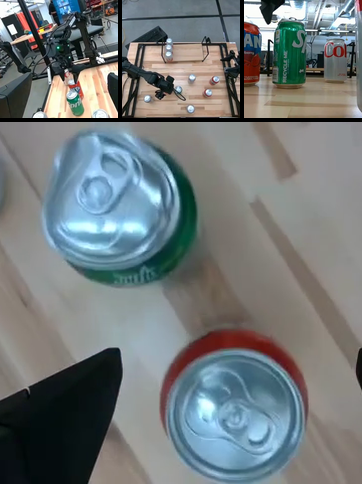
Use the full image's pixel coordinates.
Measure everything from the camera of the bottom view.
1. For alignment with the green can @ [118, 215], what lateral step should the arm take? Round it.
left: 4 centimetres
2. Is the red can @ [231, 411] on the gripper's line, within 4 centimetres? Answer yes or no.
yes
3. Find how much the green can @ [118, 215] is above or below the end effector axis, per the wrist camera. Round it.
up: 5 centimetres
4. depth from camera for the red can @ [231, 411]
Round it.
approximately 12 centimetres
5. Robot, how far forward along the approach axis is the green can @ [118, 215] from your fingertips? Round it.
approximately 2 centimetres
